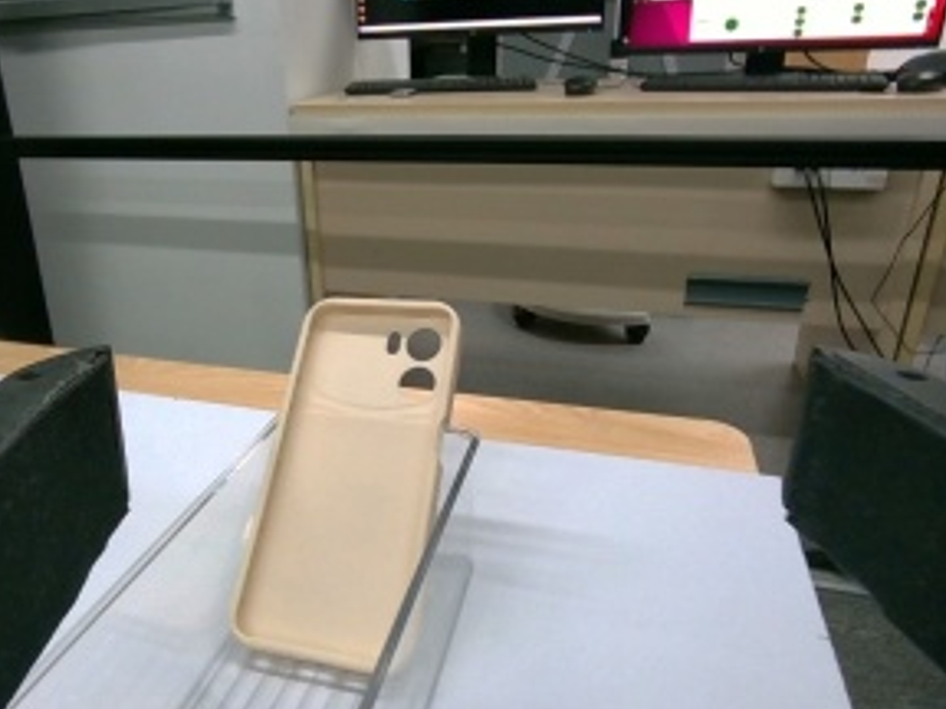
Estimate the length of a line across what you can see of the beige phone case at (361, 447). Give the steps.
Real size ≈ 16.7 cm
Endpoints: (306, 658), (400, 303)
Apparent size = √((400 − 306)² + (658 − 303)²) = 367 px
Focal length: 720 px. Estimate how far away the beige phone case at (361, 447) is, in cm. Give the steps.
Distance = focal length × real size ÷ apparent size = 720 × 16.7 ÷ 367 = 32.8 cm
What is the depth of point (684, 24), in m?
1.530
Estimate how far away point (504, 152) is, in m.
1.086
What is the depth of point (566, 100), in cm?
136.1
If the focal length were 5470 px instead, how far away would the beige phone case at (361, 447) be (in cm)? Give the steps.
Distance = focal length × real size ÷ apparent size = 5470 × 16.7 ÷ 367 = 248.9 cm
